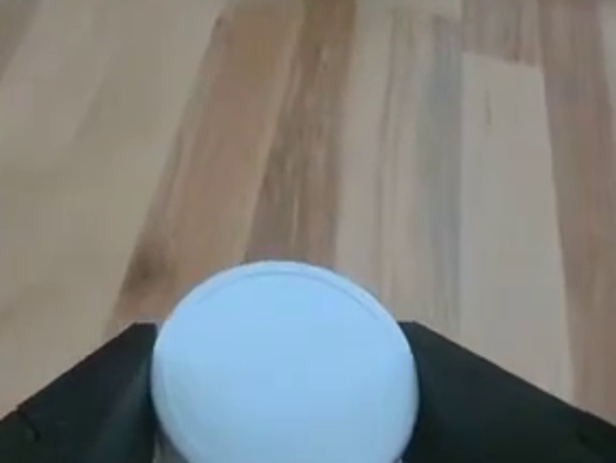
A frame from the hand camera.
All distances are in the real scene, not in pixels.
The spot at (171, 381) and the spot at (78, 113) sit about 25 centimetres from each other.
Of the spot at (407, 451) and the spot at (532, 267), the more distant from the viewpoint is the spot at (532, 267).
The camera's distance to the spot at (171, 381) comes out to 9 centimetres.
